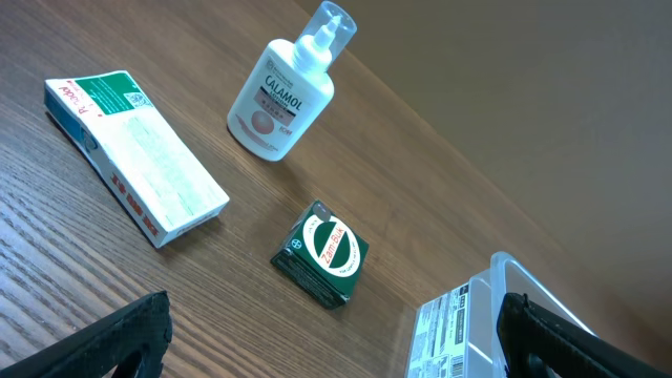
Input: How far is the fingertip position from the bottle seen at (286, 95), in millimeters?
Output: 200 mm
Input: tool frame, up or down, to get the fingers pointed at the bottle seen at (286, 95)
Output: up
